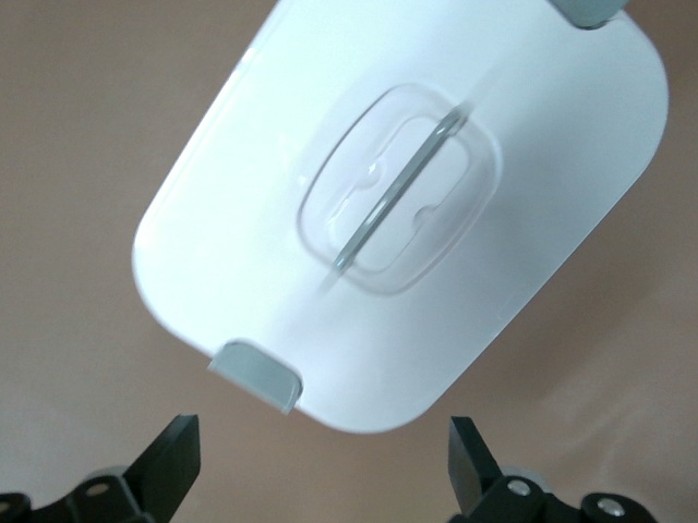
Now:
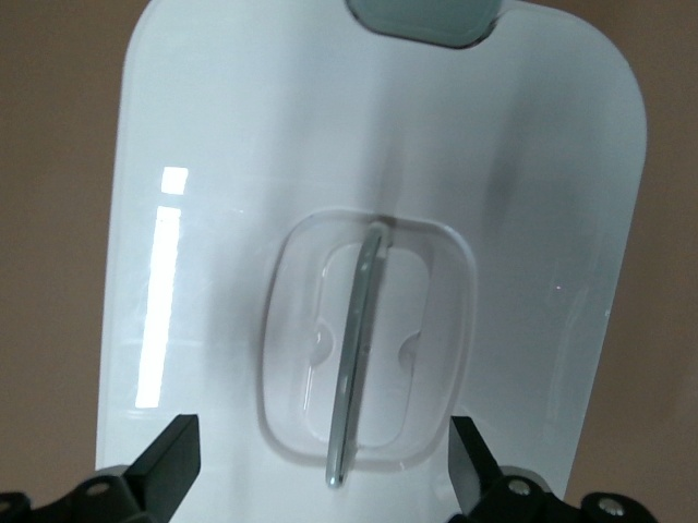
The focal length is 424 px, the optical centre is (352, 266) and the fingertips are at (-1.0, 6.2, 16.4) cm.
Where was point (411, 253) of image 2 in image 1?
[462, 149]
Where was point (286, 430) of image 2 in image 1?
[311, 225]
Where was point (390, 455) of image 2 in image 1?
[371, 281]
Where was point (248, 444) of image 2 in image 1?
[283, 217]
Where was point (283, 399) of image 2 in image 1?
[322, 201]
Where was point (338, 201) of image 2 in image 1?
[439, 84]
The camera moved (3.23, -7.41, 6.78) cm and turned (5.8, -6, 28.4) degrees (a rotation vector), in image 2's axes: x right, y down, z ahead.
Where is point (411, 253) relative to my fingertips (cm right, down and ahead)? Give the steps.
Same point in image 1: (462, 149)
Lens distortion: small
Corrected for the turn = (462, 149) rotated by (-5.8, 6, -28.4) degrees = (446, 142)
Disparity in y = 142 - 253 = -111 px
Pixels from centre = 142 - 266 = -124 px
Depth = (focal length × move down - pixels from centre × move ahead) / disparity = (424 × (-7.41) - (-124) × 6.78) / (-111) = (-3141.84 - (-840.72)) / (-111) = -2301.12 / (-111) = 20.7 cm
Right of the camera = (x - centre x) × depth / focal length = (411 - 352) × 20.7 / 424 = 2.9 cm
Down from the camera = (y - centre y) × depth / focal length = (253 - 266) × 20.7 / 424 = -0.6 cm
From the fingertips = (right, down, depth) - fingertips = (2.9, -0.6, 20.7) - (-1.0, 6.2, 16.4) = (3.9, -6.8, 4.3) cm
Is that point where the fingertips would close? no
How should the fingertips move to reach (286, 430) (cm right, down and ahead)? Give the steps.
Same point in image 1: (311, 225)
Lens distortion: small
Corrected for the turn = (311, 225) rotated by (-5.8, 6, -28.4) degrees = (350, 280)
Disparity in y = 280 - 430 = -150 px
Pixels from centre = 280 - 266 = 14 px
Depth = (focal length × move down - pixels from centre × move ahead) / disparity = (424 × (-7.41) - 14 × 6.78) / (-150) = (-3141.84 - 94.92) / (-150) = -3236.76 / (-150) = 21.6 cm
Right of the camera = (x - centre x) × depth / focal length = (286 - 352) × 21.6 / 424 = -3.4 cm
Down from the camera = (y - centre y) × depth / focal length = (430 - 266) × 21.6 / 424 = 8.4 cm
From the fingertips = (right, down, depth) - fingertips = (-3.4, 8.4, 21.6) - (-1.0, 6.2, 16.4) = (-2.4, 2.2, 5.2) cm
Is that point where the fingertips would close? no
